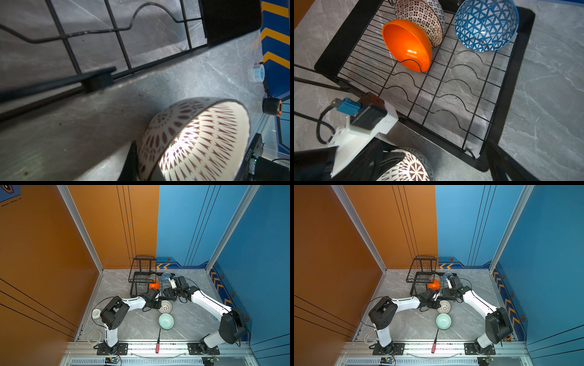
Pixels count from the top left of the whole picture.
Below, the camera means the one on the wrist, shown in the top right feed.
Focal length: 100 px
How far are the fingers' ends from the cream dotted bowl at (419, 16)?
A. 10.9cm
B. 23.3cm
B
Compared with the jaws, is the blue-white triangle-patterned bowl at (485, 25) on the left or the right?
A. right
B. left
A
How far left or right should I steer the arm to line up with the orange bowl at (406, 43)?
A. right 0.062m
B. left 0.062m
B
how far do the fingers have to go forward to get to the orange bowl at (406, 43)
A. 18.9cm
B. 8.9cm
A
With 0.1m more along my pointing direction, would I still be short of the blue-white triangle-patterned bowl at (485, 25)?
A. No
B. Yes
B
